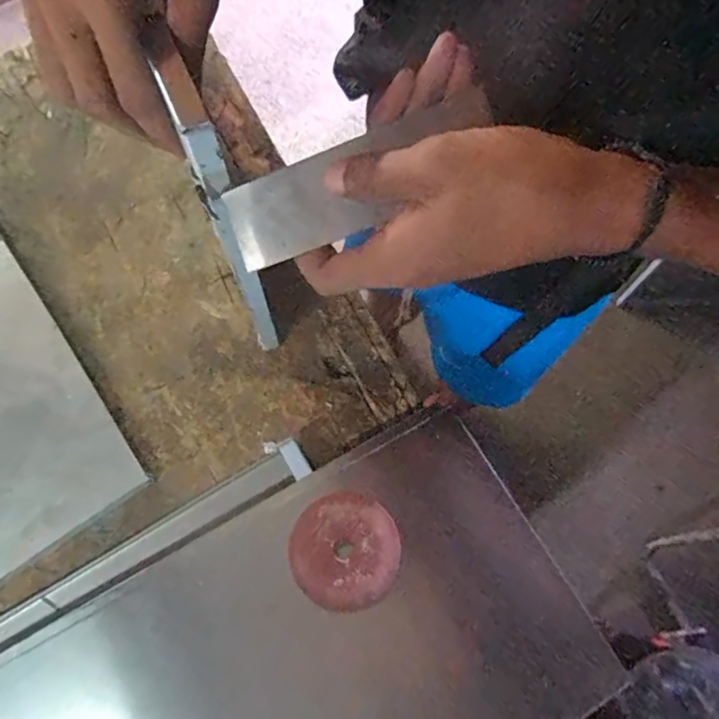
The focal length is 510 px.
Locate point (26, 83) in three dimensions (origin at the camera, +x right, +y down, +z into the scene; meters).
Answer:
(-0.397, -0.329, 0.608)

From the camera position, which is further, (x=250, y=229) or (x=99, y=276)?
(x=99, y=276)

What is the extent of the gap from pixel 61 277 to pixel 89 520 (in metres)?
0.25

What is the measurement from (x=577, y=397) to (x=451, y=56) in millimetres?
1442

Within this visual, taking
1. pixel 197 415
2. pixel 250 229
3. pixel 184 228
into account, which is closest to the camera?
pixel 250 229

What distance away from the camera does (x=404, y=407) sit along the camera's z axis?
501mm

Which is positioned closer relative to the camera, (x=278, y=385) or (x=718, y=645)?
(x=278, y=385)

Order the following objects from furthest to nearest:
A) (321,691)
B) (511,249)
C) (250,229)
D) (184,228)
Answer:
1. (321,691)
2. (184,228)
3. (250,229)
4. (511,249)

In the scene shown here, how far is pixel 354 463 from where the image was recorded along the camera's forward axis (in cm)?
45.2

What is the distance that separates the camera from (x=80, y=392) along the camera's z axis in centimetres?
51.1

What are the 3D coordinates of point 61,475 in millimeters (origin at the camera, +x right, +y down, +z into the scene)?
(-285, 111, 487)

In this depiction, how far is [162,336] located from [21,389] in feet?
0.47

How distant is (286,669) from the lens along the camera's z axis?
36.30 inches

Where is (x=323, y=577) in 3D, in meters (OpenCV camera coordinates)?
(-0.029, 0.178, 0.417)

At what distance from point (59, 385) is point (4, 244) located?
0.17 meters

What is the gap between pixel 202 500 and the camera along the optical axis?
48.0 cm

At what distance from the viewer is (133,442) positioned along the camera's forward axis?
0.50 m

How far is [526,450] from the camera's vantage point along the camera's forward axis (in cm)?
144.6

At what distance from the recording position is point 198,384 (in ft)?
1.69

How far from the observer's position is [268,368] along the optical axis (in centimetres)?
51.7

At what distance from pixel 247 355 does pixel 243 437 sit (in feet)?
0.27

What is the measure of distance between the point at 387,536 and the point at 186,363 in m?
0.27
